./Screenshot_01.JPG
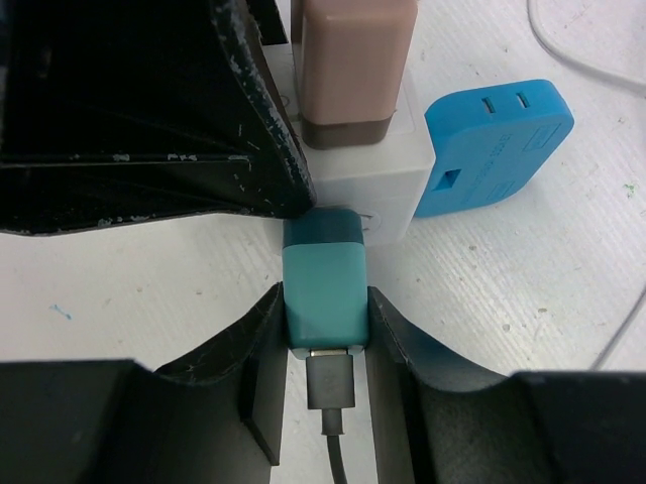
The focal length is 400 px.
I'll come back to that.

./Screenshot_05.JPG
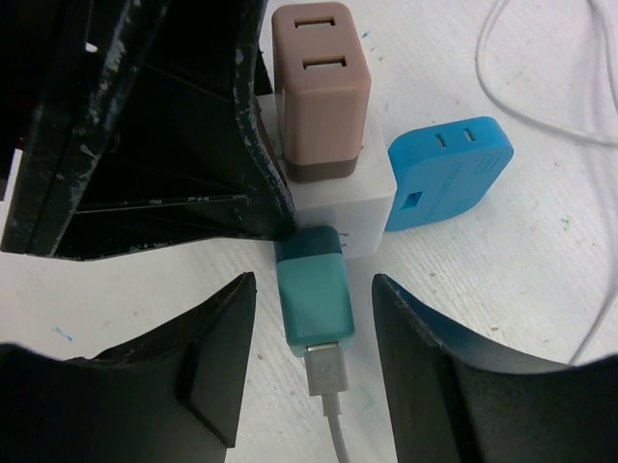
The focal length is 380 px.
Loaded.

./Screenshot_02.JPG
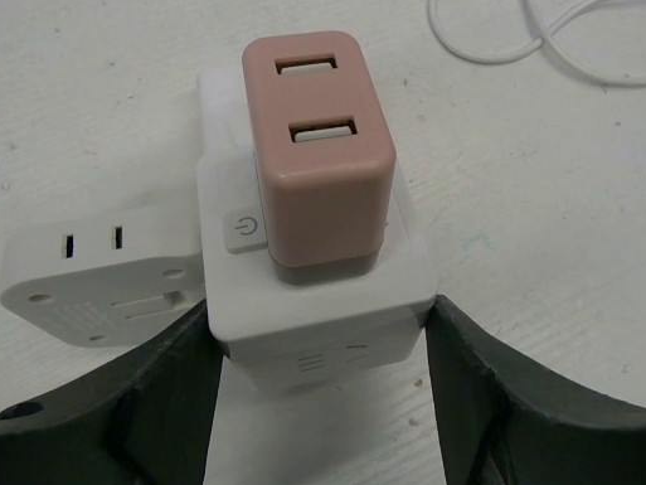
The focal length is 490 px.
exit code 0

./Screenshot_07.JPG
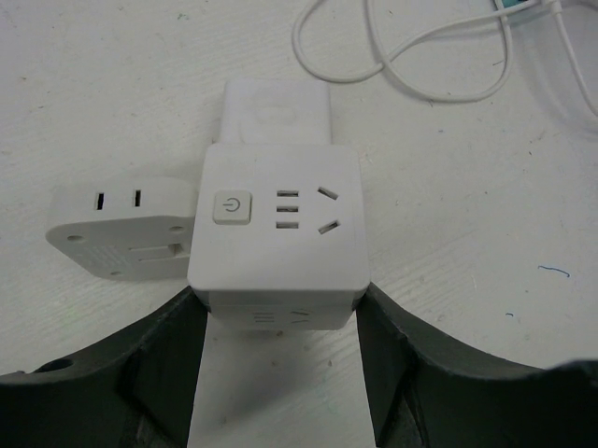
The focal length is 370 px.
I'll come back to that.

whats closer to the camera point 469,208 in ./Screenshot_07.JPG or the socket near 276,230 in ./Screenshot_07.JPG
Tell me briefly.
The socket near 276,230 in ./Screenshot_07.JPG is nearer.
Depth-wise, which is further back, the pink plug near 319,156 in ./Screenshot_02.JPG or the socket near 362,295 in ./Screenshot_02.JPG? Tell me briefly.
The socket sits farther back.
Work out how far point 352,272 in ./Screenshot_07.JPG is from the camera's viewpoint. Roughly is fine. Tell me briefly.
Depth: 12 centimeters.
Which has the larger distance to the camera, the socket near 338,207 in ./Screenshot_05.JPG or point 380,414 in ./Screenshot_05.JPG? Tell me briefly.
Looks like point 380,414 in ./Screenshot_05.JPG.
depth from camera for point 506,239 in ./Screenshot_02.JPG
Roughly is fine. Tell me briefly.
Roughly 21 centimeters from the viewpoint.
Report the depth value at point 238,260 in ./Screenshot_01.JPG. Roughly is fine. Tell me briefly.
About 22 centimeters from the camera.
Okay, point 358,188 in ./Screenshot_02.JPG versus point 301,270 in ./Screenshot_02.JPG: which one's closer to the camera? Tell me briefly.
Point 358,188 in ./Screenshot_02.JPG is closer to the camera.
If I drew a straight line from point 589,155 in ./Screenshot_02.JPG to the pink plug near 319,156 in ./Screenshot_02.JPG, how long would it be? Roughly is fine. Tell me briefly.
Just about 19 centimeters.
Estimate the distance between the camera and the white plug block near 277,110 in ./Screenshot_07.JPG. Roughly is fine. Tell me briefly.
I'd say 17 centimeters.
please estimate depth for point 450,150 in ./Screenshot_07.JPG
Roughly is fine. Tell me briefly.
Roughly 23 centimeters from the viewpoint.
